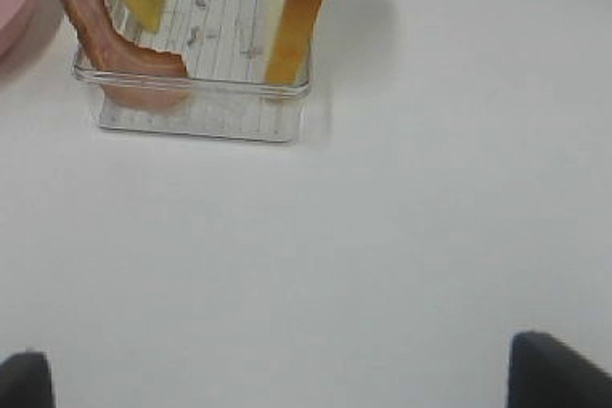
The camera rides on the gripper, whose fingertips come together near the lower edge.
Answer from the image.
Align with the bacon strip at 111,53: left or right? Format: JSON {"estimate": "left"}
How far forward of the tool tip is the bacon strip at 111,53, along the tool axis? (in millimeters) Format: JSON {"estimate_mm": 359}
